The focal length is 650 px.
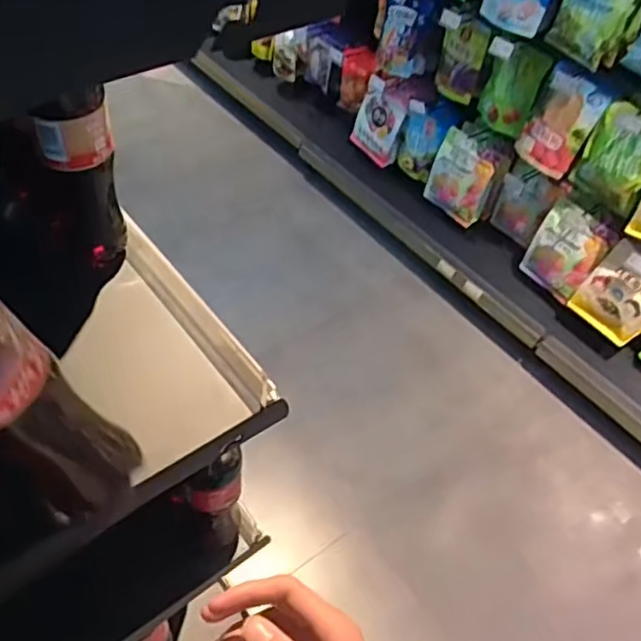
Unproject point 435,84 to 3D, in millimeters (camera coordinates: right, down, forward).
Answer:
(368, -763, 2103)

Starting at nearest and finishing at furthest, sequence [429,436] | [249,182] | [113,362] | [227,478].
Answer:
[113,362] → [227,478] → [429,436] → [249,182]

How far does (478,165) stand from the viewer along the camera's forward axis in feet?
6.866

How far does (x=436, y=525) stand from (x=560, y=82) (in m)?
1.248

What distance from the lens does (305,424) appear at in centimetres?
191.6

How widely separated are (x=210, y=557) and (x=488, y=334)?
5.244 ft

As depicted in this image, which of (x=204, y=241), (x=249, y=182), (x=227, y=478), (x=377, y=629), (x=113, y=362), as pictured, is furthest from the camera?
(x=249, y=182)

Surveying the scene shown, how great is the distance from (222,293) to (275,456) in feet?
1.795

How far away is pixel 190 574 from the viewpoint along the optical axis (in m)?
0.718

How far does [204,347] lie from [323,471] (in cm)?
141.2

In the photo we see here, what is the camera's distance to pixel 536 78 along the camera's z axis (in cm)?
181.9

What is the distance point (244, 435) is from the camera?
1.788 ft

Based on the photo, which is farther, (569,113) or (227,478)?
(569,113)

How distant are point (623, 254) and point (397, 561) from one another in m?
1.055

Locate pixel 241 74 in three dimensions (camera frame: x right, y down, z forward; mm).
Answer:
(-341, -1061, 2757)

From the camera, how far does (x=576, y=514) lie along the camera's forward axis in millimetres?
1863

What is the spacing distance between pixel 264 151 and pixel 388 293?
0.731 meters

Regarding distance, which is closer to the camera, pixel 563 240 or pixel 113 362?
pixel 113 362

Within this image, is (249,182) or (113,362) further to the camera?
(249,182)

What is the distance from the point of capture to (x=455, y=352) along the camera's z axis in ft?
6.826

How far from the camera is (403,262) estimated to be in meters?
2.293

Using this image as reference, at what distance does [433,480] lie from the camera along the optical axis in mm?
1822

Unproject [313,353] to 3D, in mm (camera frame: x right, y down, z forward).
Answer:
(-23, 102, 1970)
